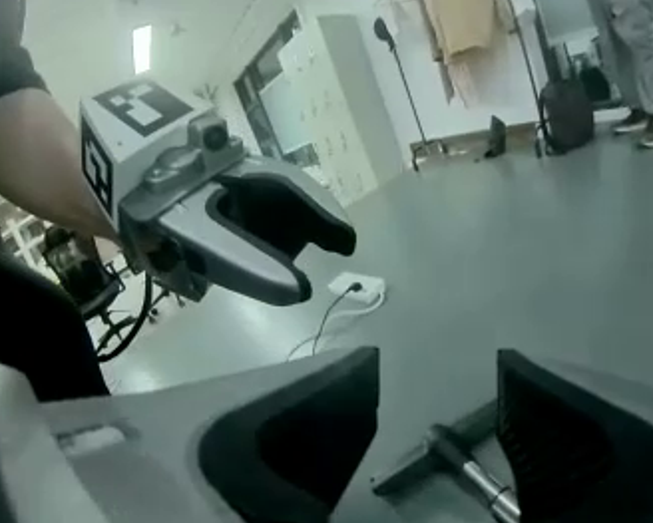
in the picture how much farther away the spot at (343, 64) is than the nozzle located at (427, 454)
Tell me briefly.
179.6 cm, approximately.
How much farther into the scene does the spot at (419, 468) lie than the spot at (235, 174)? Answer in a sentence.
It's 25.5 cm farther away.
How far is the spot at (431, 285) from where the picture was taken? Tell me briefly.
Approximately 88.6 cm.
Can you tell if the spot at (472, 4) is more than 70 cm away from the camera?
Yes.
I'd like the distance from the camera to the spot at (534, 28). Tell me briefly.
129.4 cm.
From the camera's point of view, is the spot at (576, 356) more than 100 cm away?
No.
